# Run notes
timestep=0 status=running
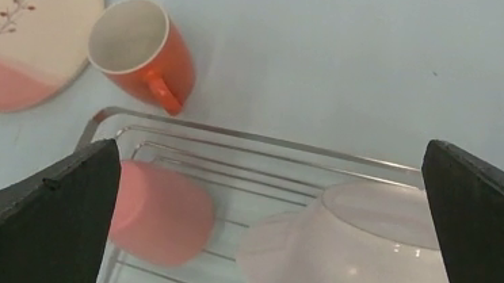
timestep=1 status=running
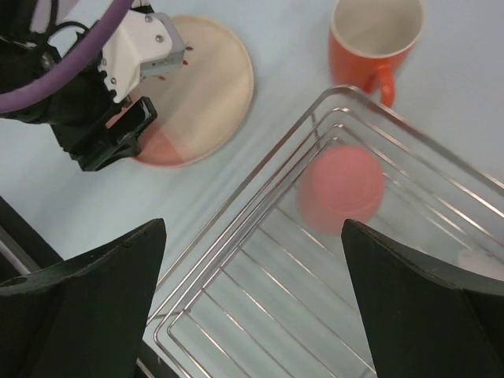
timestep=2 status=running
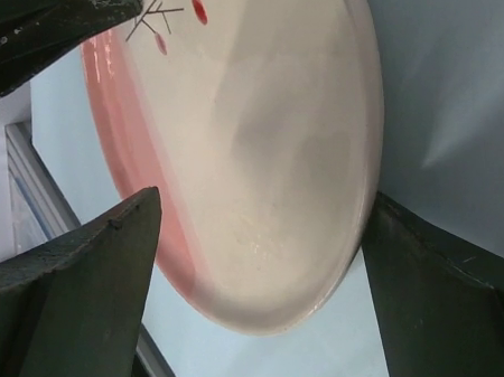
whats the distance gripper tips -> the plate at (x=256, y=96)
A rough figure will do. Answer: about 0.04 metres
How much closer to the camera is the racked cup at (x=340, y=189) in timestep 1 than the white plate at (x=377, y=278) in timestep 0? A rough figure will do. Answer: 0.05 metres
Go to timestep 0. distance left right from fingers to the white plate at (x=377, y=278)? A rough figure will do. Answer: right: 0.05 metres
